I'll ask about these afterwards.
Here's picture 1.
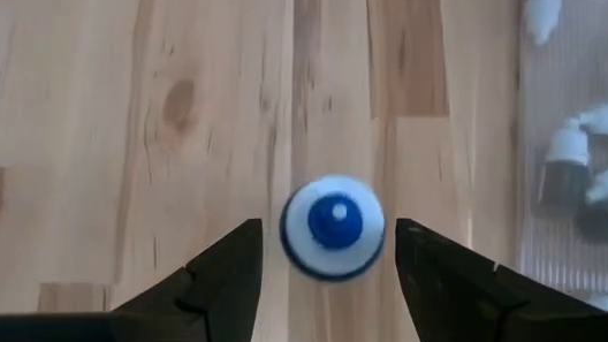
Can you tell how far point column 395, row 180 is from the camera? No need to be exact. 199 millimeters
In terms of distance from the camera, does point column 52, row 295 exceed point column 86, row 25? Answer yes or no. no
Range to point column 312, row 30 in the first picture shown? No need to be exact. 221 millimeters
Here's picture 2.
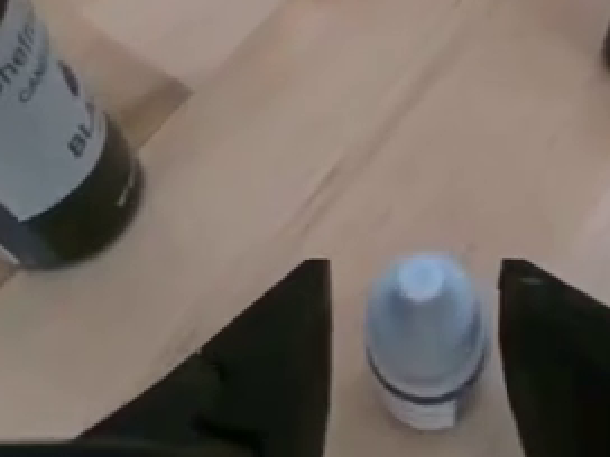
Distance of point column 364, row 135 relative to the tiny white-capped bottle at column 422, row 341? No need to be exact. 72 millimeters
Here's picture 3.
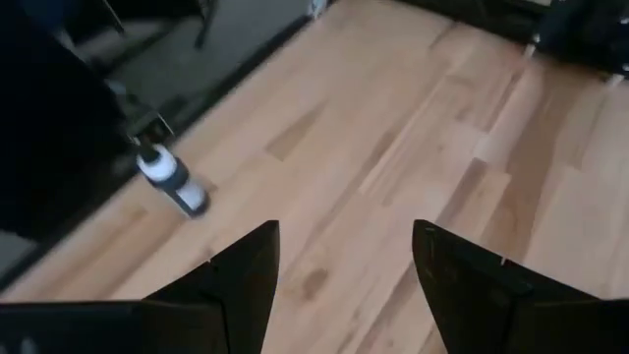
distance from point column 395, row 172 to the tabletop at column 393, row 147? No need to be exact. 34 millimeters
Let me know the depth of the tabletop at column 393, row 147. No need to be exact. 379 millimeters
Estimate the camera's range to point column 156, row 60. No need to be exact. 1717 millimeters
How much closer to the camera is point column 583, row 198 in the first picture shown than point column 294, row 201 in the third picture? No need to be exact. 170 millimeters
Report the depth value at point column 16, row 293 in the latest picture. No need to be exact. 317 millimeters
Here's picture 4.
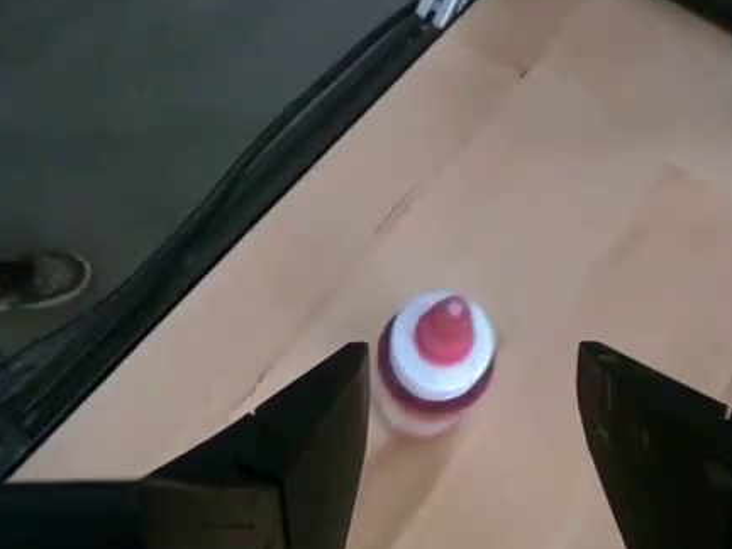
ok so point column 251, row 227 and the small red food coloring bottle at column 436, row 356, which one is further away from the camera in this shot point column 251, row 227
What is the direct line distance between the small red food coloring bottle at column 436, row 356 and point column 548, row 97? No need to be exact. 205 millimeters
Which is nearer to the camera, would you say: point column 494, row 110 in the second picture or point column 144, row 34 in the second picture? point column 494, row 110 in the second picture
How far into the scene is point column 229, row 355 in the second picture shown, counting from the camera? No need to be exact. 76 millimeters
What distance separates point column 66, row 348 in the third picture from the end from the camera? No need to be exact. 144 millimeters
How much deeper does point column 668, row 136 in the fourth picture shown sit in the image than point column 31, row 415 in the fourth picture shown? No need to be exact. 44 millimeters
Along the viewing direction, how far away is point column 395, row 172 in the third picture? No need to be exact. 363 millimeters
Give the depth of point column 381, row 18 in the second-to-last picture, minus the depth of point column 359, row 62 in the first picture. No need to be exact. 289 millimeters
